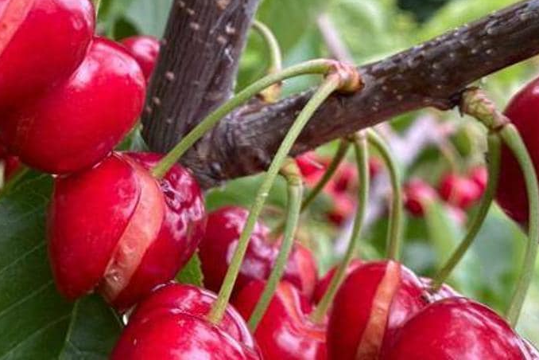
- Distance of the cherry stem at (267, 186) from the lens?
A) 4.0 in
B) 8.3 in
- B
